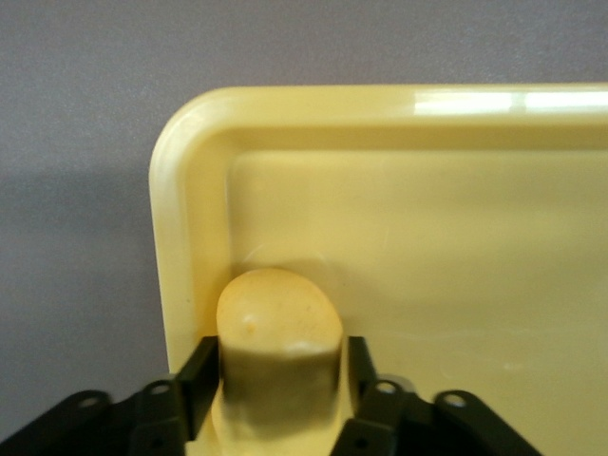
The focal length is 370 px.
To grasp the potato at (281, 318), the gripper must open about 5.2 cm.
